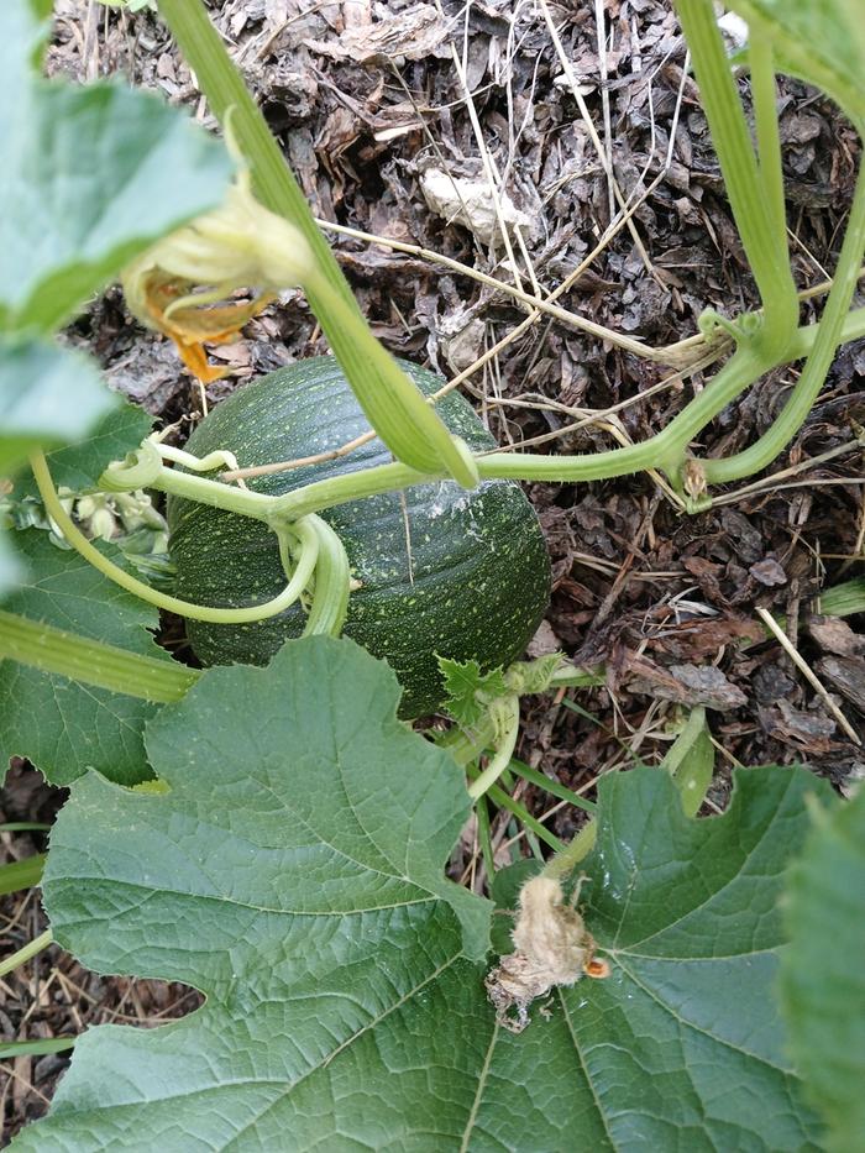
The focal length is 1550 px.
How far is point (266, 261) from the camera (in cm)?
53.9
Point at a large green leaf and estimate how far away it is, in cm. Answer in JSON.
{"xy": [389, 947], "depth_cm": 73.5}
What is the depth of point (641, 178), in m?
0.91
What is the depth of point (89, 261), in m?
0.46
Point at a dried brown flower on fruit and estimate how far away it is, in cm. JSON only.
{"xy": [541, 953], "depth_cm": 70.7}
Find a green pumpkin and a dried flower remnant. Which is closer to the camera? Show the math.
Green pumpkin: pixel (387, 538), depth ≈ 85.1 cm
Dried flower remnant: pixel (215, 272), depth ≈ 54.5 cm
Compare the depths: 54.5 < 85.1
Answer: dried flower remnant
